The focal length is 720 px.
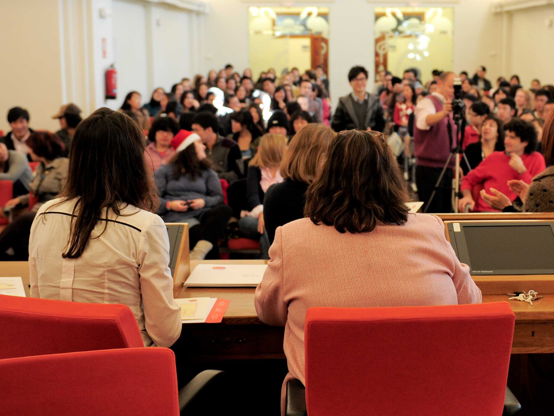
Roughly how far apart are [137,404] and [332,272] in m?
0.78

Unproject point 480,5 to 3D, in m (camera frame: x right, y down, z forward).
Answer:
(5.60, -5.58, 19.10)

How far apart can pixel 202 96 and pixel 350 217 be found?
10.8 meters

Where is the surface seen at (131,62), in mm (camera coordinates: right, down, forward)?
(-2761, -2797, 14081)

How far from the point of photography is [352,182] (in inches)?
92.6

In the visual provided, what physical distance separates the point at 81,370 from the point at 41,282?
1053 millimetres

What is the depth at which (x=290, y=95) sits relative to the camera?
13.6 meters

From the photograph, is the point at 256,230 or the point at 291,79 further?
the point at 291,79

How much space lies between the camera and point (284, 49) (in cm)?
1994

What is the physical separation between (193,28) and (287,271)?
1738 cm

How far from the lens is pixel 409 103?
37.0ft

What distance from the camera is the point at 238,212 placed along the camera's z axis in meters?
6.14

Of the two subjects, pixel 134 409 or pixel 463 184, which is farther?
pixel 463 184

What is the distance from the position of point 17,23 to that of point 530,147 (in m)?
7.52

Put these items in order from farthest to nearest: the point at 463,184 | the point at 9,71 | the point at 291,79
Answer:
1. the point at 291,79
2. the point at 9,71
3. the point at 463,184

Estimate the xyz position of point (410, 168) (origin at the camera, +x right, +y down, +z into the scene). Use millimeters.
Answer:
(2131, -624, 11351)

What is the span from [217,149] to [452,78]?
2434 mm

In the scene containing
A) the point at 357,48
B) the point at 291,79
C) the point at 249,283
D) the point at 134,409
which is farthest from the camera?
the point at 357,48

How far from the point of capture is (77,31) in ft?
33.4

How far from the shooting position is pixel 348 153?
2.42 metres

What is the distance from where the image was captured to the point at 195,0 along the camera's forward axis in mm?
18133

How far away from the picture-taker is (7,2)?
10.1 m
